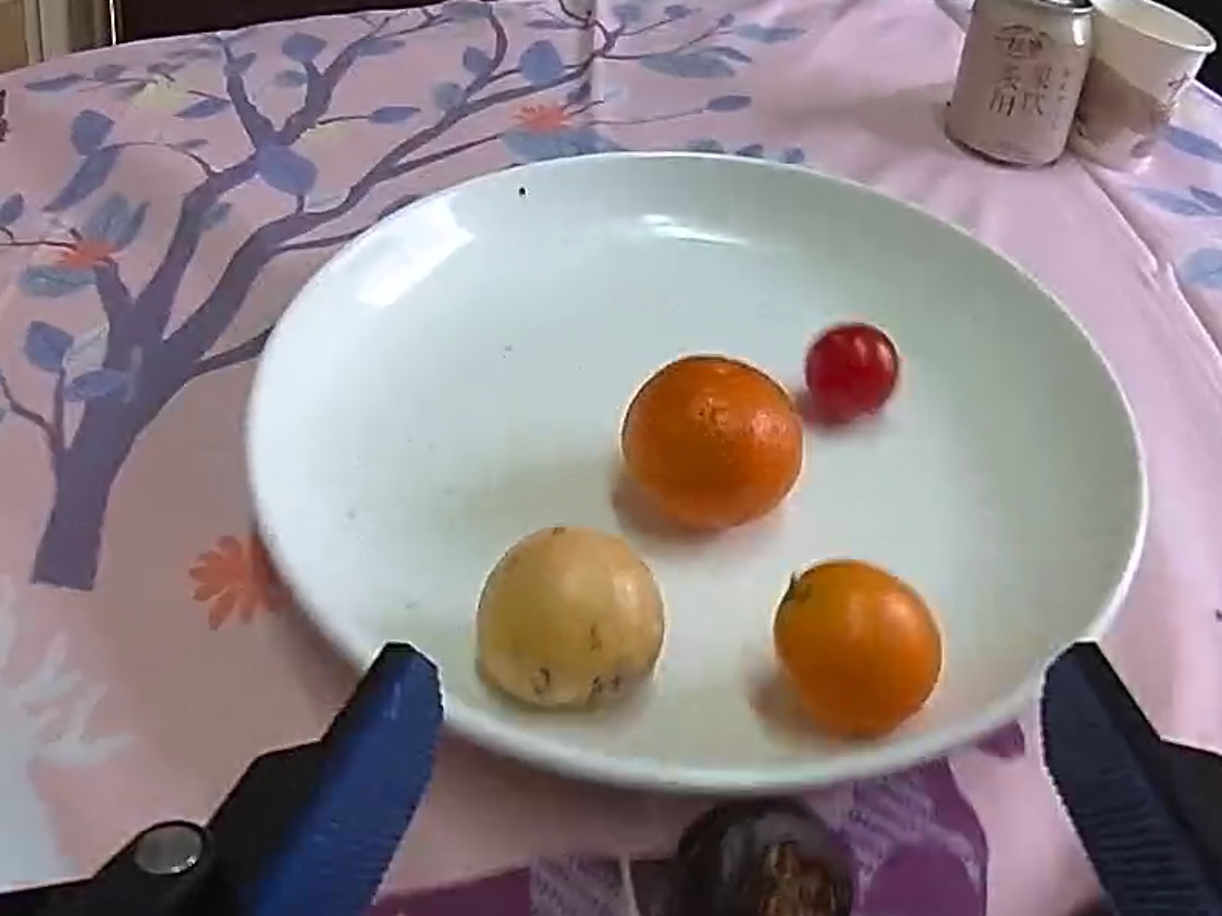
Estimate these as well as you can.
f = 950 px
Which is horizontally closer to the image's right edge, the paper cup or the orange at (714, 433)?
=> the paper cup
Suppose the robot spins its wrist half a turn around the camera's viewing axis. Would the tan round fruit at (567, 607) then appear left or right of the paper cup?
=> right
